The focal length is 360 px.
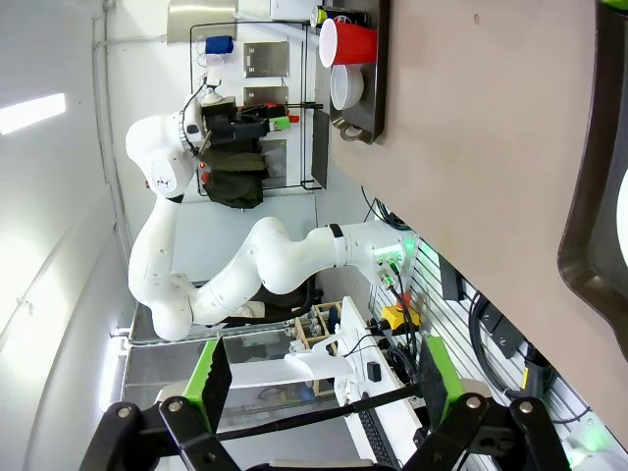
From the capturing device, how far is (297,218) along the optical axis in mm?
5131

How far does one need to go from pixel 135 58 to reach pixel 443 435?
171.99 inches

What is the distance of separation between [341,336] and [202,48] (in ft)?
11.949

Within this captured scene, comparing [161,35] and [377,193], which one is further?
[161,35]

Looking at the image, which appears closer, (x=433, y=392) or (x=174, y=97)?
(x=433, y=392)

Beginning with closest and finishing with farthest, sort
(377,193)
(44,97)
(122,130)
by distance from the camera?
(377,193) < (44,97) < (122,130)

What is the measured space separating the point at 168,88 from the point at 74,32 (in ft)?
4.361

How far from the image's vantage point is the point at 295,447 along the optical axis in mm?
1992

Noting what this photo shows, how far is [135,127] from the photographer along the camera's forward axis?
0.647 m

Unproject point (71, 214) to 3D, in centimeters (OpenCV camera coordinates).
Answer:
(-228.6, -27.2, 272.5)

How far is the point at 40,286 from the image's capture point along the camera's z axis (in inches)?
84.72

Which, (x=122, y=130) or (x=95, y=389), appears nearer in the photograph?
(x=95, y=389)

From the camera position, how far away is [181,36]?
130.79 inches

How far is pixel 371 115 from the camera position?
27.36 inches

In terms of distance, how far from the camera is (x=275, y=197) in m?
4.891

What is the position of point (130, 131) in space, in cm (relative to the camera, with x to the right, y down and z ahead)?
(-39.6, -23.5, 64.9)

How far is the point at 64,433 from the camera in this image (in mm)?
2117

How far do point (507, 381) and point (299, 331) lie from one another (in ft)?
9.205

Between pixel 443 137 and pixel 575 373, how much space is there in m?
0.364

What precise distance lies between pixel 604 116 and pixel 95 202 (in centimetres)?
398.6

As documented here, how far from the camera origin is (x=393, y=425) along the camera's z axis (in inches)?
38.51

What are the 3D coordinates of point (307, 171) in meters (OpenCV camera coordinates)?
(-0.154, -0.999, 4.829)

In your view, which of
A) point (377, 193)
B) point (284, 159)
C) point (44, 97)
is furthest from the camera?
point (284, 159)
